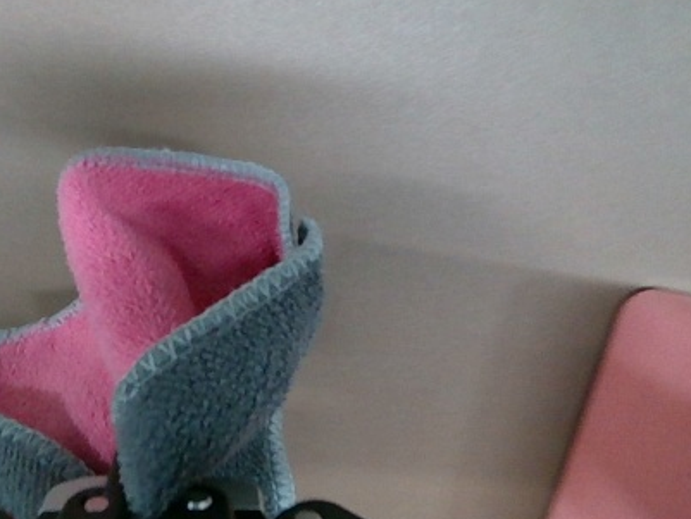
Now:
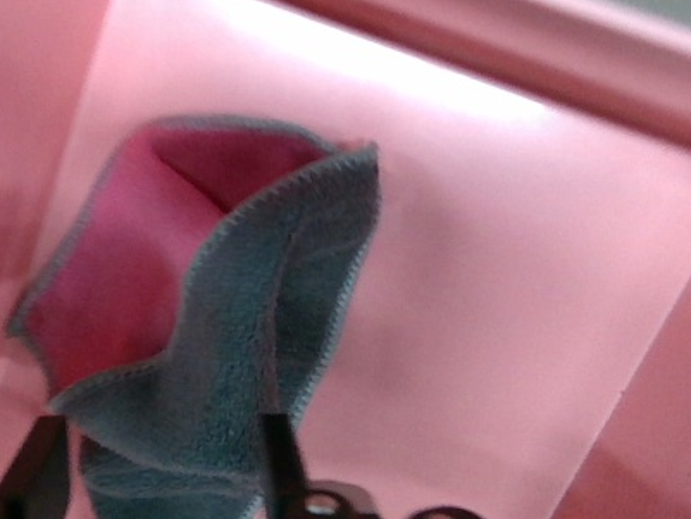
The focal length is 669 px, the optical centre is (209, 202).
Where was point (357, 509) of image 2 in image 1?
on the gripper
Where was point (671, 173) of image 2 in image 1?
out of view
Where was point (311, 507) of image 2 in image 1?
on the gripper
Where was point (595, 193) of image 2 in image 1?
out of view
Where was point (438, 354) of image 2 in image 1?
out of view
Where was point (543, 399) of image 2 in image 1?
out of view
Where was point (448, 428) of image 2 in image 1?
out of view
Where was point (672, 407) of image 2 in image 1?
out of view
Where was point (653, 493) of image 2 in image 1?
out of view
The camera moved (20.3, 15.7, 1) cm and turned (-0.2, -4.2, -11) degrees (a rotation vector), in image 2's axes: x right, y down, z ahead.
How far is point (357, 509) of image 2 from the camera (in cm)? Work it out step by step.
Match in image 1: it moves with the camera, so can't triangulate
Estimated depth ≈ 11.6 cm
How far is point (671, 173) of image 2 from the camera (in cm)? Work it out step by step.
Match in image 1: out of view, so can't triangulate
Estimated depth ≈ 21.9 cm
